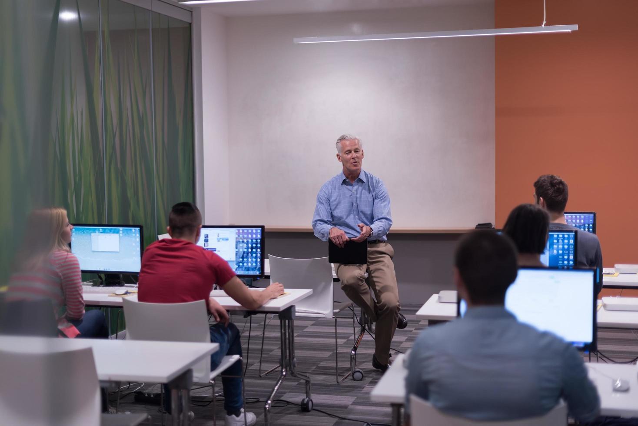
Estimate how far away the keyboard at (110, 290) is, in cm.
412.9
